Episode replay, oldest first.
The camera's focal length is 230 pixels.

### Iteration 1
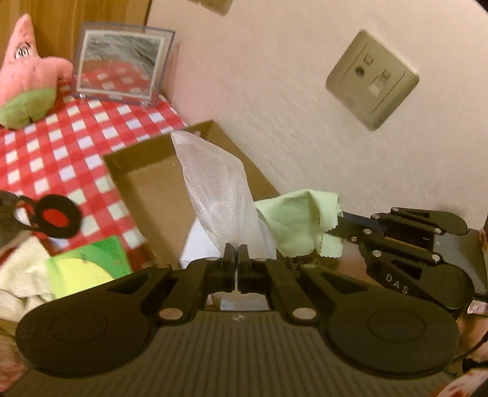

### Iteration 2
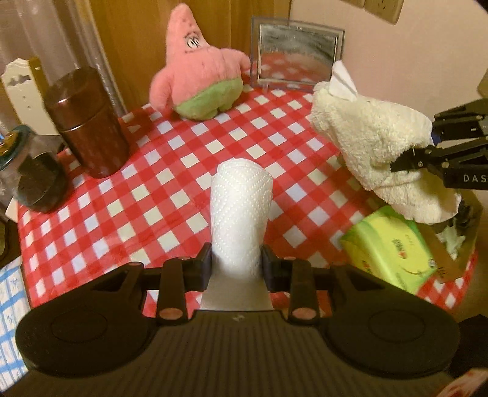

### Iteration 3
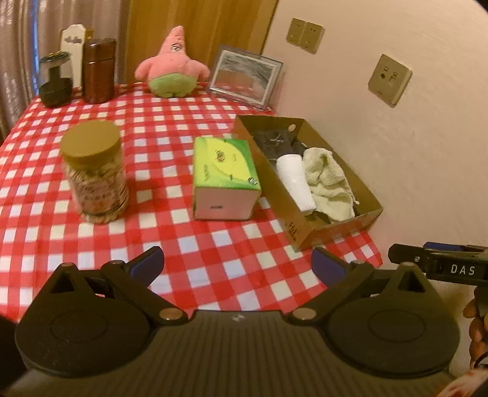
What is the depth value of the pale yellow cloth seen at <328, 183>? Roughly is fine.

17 in

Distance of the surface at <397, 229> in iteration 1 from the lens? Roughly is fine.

6 in

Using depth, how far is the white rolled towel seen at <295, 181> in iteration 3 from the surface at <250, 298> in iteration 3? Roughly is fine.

9 in

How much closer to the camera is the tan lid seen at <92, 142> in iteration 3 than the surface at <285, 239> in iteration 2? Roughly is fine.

3 in

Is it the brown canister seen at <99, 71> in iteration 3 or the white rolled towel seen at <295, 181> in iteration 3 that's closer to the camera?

The white rolled towel

